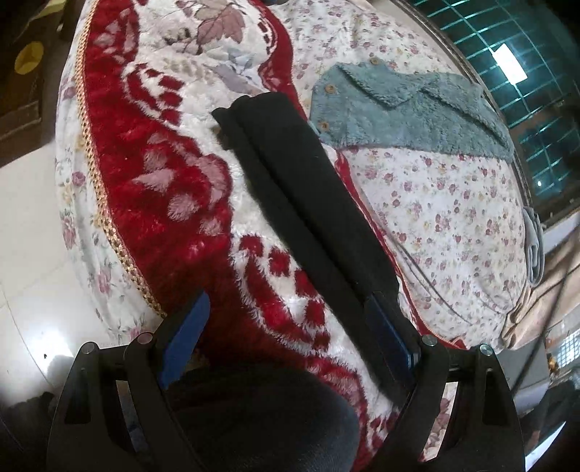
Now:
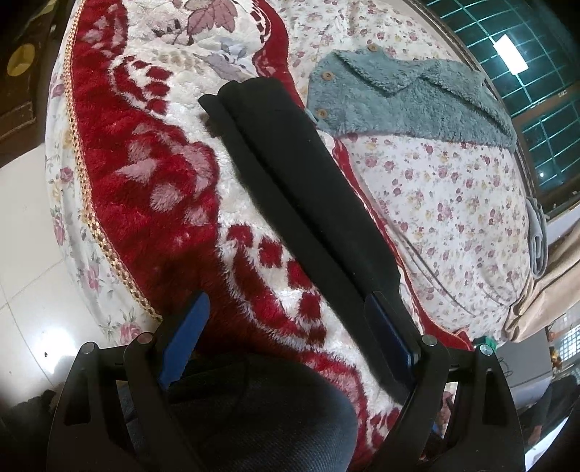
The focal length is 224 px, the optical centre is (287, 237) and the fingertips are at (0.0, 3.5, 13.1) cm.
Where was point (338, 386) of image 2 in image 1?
[340, 390]
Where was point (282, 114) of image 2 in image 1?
[290, 130]
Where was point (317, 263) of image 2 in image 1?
[321, 272]
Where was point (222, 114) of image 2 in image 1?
[234, 128]
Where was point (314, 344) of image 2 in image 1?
[318, 349]
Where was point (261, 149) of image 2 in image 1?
[272, 164]
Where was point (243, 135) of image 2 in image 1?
[255, 149]
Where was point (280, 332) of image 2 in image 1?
[287, 337]
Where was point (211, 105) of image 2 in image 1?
[223, 119]
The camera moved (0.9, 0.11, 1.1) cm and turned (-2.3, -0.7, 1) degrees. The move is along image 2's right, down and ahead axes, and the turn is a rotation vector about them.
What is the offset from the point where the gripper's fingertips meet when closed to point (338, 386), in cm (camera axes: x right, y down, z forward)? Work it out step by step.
Same point in image 1: (340, 390)
Lens distortion: too large to triangulate
Depth by eye ≈ 18.0 cm
Right of the camera ≈ 5.0 cm
Down from the camera ≈ 14.6 cm
From the fingertips = (right, down, depth) - fingertips = (5.0, 14.6, 18.0) - (0.0, 3.5, 13.1) = (5.0, 11.1, 4.9) cm
Would the fingertips close on that exact spot? no
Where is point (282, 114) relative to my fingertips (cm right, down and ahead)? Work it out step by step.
Same point in image 1: (290, 130)
Lens distortion: too large to triangulate
Depth by eye ≈ 18.1 cm
Right of the camera ≈ -0.5 cm
Down from the camera ≈ -11.1 cm
From the fingertips = (right, down, depth) - fingertips = (-0.5, -11.1, 18.1) - (0.0, 3.5, 13.1) = (-0.5, -14.6, 5.0) cm
Would the fingertips close on that exact spot? no
